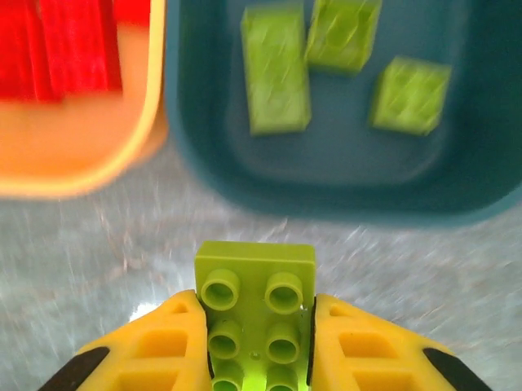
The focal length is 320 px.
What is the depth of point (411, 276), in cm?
20.3
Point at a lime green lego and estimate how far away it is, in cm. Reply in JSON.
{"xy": [272, 28], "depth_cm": 17.4}
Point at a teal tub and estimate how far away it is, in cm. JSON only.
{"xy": [345, 170], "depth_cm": 19.3}
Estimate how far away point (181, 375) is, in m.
0.055
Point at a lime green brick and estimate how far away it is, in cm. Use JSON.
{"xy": [409, 103], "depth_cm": 17.0}
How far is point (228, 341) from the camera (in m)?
0.074
